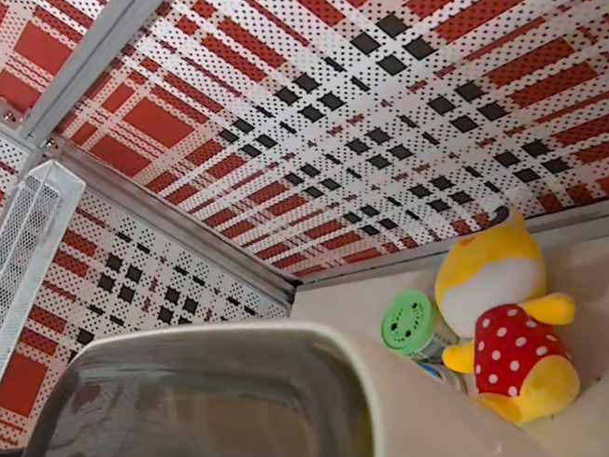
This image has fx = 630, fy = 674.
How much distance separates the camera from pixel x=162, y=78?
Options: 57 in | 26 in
26 in
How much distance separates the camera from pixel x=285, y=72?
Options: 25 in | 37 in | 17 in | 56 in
25 in
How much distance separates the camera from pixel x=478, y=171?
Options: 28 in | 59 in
28 in
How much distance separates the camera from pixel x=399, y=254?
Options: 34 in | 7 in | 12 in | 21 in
34 in
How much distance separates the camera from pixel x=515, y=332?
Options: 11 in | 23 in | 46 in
23 in
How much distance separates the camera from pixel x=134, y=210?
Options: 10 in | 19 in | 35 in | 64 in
35 in
